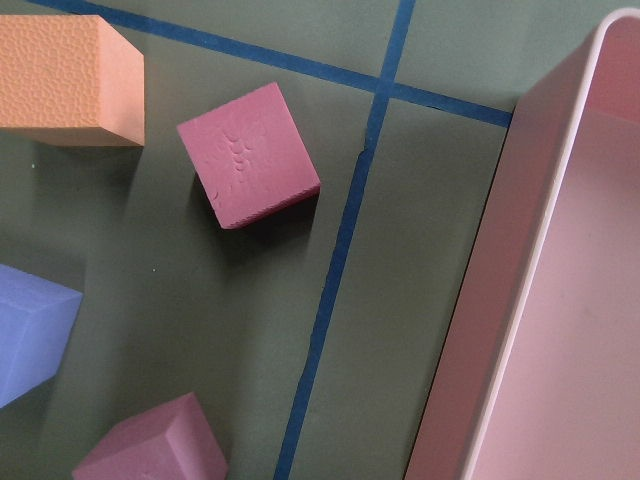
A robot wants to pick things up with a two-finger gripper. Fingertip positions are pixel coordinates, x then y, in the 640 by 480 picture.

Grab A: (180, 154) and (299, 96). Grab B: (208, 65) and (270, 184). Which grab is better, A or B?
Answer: A

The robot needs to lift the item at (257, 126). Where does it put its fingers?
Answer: [[194, 190], [318, 134]]

